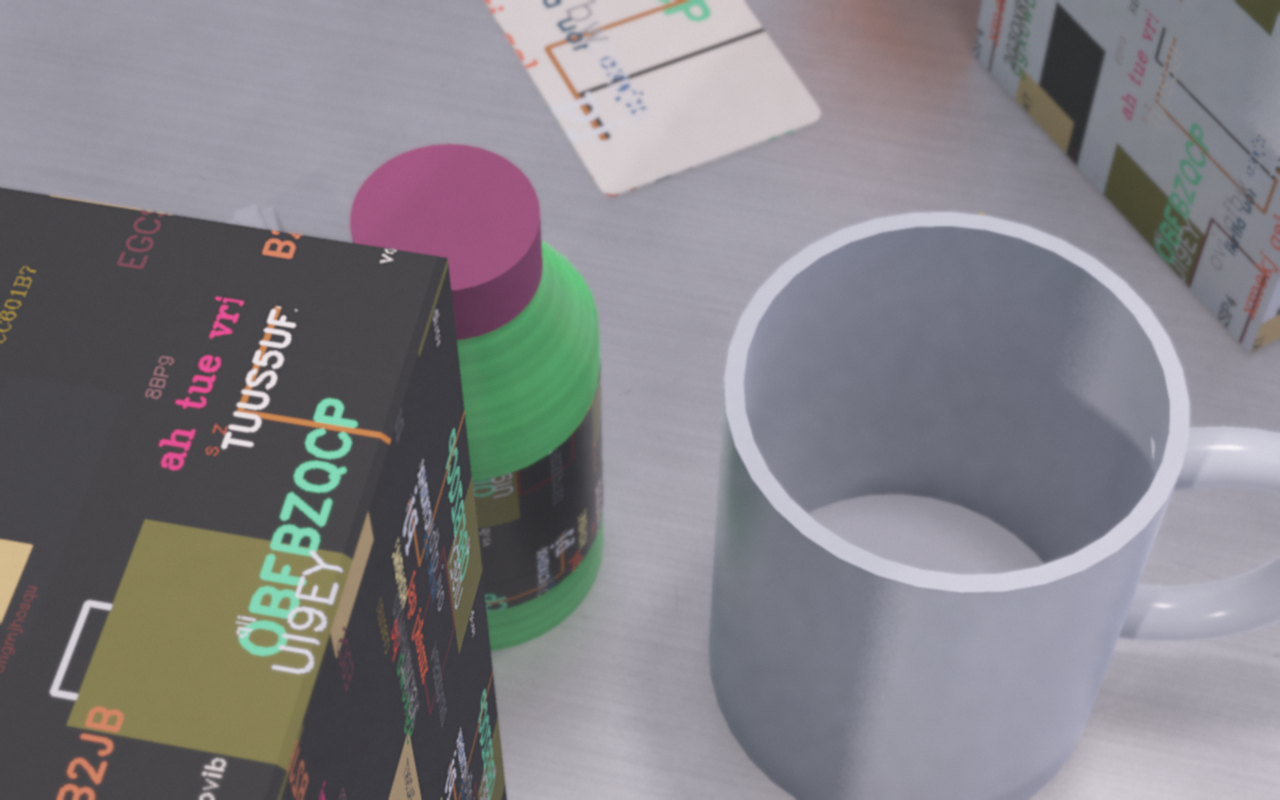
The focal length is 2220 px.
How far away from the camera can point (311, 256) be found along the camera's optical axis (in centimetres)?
20.7

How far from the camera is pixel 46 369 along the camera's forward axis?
0.200 meters

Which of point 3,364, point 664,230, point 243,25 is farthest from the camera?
point 243,25

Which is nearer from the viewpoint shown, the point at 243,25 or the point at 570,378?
the point at 570,378

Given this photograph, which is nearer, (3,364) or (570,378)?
(3,364)

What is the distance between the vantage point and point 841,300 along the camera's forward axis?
0.376m

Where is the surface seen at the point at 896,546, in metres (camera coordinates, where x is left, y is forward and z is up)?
(-0.049, 0.427, -0.028)

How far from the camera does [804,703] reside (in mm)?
371

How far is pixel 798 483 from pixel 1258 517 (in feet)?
0.305

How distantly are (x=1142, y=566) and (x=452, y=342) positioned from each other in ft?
0.561

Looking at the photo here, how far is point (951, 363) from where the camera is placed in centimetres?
39.6

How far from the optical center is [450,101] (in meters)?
0.497

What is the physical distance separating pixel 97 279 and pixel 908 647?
0.171 meters

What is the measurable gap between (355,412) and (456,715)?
67 millimetres

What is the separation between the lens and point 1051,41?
18.62 inches

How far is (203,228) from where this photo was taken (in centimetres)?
20.9

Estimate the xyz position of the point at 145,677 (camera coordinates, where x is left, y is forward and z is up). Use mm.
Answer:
(41, 182, -23)

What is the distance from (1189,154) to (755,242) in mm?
92

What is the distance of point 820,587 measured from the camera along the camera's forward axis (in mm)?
340

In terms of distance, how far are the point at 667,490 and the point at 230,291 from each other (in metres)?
0.239

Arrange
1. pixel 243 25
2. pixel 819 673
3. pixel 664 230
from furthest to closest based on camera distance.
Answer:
pixel 243 25 > pixel 664 230 > pixel 819 673

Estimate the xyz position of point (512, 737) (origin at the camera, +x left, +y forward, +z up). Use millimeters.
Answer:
(23, 408, -62)

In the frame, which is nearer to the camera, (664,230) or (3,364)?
(3,364)
